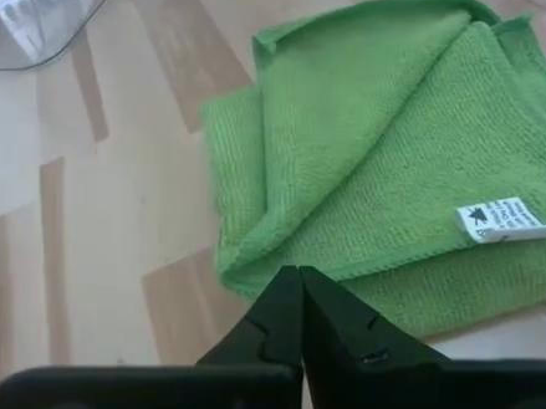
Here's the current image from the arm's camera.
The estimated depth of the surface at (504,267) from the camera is 13.6 centimeters.
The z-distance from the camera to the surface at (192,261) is 17.3 centimeters.
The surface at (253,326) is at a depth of 6.9 centimeters.
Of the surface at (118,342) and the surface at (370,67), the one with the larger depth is the surface at (370,67).
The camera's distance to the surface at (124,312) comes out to 16.4 centimeters.
